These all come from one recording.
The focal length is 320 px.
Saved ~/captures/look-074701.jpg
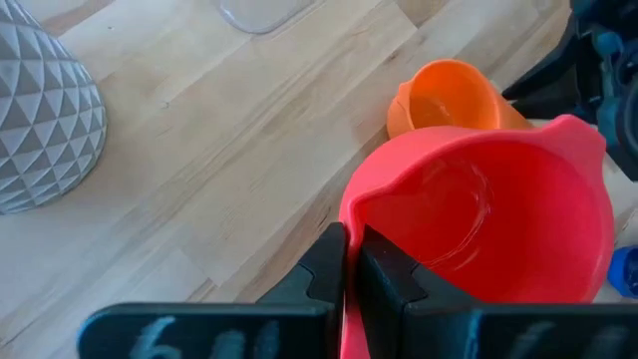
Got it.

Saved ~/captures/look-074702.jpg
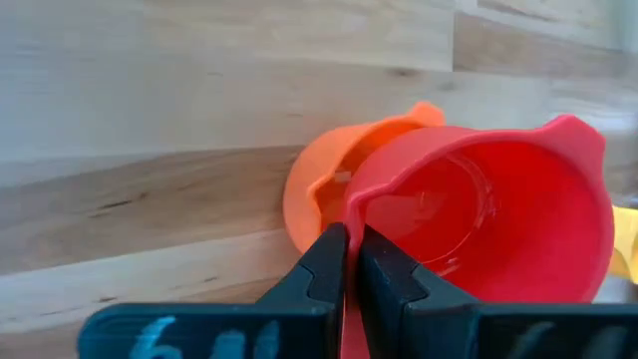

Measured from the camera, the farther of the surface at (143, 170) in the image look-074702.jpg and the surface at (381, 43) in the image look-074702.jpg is the surface at (381, 43) in the image look-074702.jpg.
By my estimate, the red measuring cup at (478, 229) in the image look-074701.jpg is 14 centimeters from the camera.
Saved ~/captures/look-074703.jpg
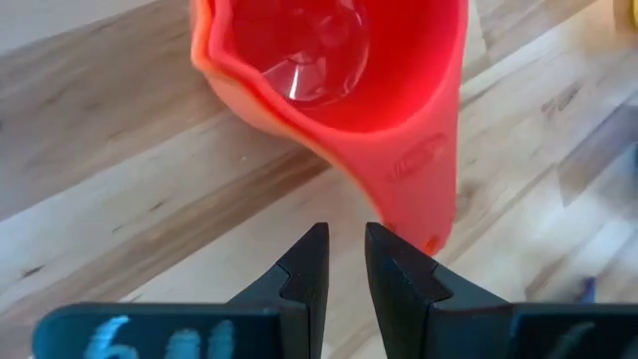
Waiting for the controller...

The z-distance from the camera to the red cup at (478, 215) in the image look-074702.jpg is 14 centimeters.
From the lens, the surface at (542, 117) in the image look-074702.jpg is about 27 centimeters away.
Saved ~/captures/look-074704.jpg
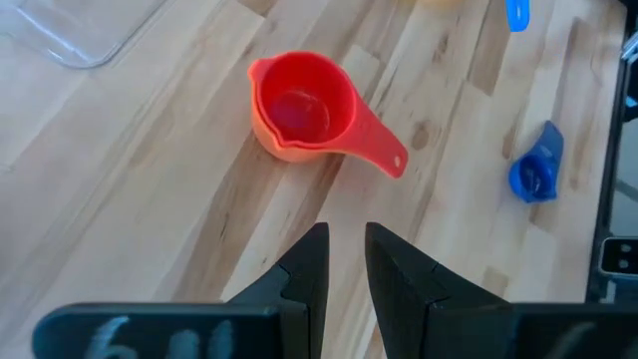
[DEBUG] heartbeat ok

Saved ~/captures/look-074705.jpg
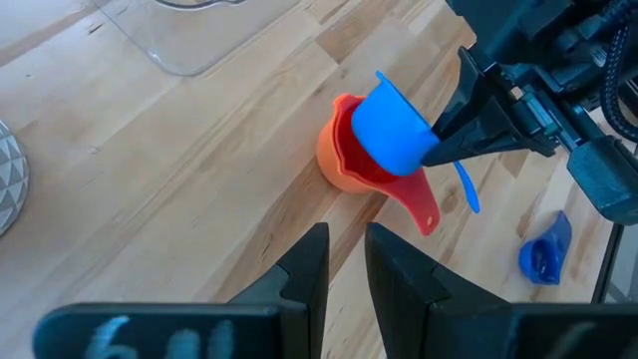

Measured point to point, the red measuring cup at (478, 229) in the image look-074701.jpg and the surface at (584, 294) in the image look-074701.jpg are 4 centimeters apart.
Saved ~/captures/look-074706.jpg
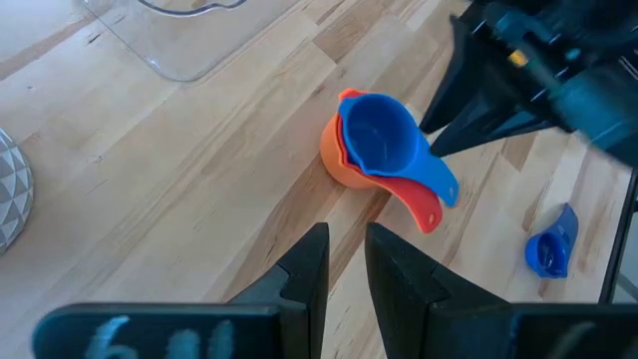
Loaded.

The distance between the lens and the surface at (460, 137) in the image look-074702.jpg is 9 centimeters.
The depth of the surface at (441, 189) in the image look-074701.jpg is 13 centimeters.
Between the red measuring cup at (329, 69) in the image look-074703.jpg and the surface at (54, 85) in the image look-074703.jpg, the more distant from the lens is the red measuring cup at (329, 69) in the image look-074703.jpg.
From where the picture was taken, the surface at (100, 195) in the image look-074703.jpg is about 12 centimeters away.
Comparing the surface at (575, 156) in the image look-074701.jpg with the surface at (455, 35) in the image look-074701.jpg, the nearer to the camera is the surface at (575, 156) in the image look-074701.jpg.
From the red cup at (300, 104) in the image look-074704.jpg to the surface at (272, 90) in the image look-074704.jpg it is 3 centimeters.
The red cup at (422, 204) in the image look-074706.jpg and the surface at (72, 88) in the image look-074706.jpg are 31 centimeters apart.
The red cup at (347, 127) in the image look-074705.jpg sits 27 centimeters from the camera.
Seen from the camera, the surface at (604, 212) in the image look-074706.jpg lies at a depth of 46 centimeters.
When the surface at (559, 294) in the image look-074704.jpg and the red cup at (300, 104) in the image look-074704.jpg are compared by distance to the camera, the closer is the red cup at (300, 104) in the image look-074704.jpg.
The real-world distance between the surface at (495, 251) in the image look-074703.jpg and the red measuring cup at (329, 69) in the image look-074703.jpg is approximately 17 centimeters.
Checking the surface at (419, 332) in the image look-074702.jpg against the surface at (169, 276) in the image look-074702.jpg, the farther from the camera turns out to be the surface at (169, 276) in the image look-074702.jpg.
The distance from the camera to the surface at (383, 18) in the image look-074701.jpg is 31 centimeters.
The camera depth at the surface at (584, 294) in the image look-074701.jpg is 11 centimeters.
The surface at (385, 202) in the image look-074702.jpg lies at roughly 13 centimeters from the camera.
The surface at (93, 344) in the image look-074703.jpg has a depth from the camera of 4 centimeters.
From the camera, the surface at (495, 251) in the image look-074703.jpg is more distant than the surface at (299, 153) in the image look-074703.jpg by 7 centimeters.
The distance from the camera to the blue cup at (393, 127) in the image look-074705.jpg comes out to 23 centimeters.
